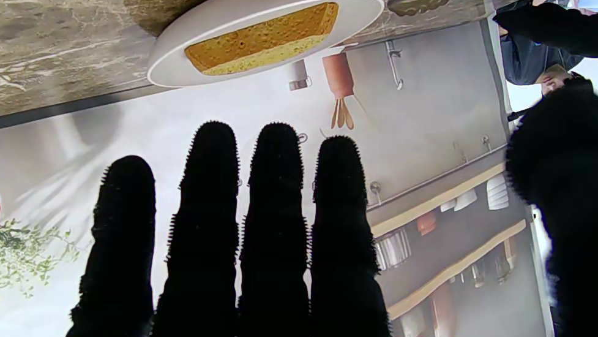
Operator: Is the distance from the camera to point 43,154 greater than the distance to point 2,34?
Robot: yep
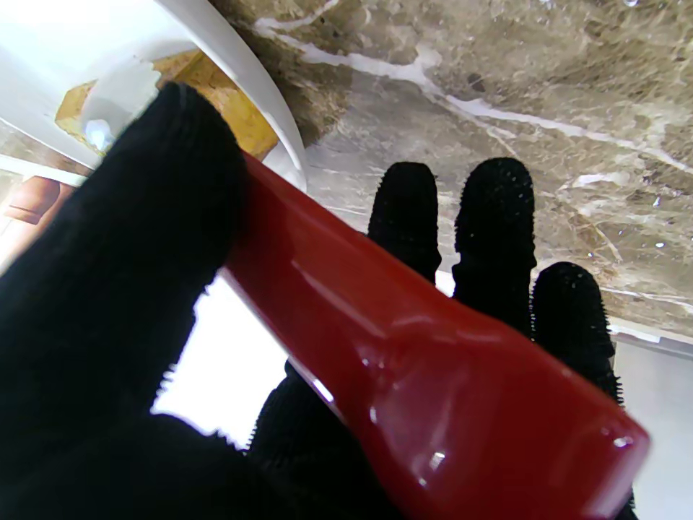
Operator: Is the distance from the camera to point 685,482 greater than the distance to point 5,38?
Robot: yep
